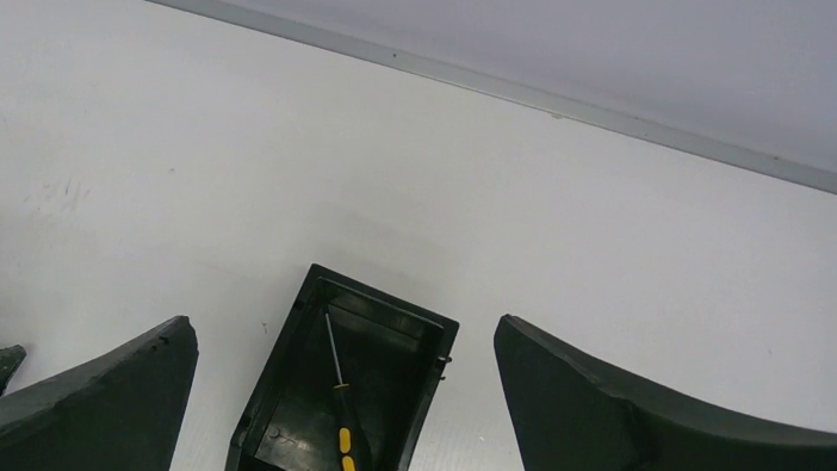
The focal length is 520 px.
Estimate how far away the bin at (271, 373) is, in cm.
36.5
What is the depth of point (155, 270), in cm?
46.5
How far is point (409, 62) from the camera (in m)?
0.54
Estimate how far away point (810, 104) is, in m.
0.45
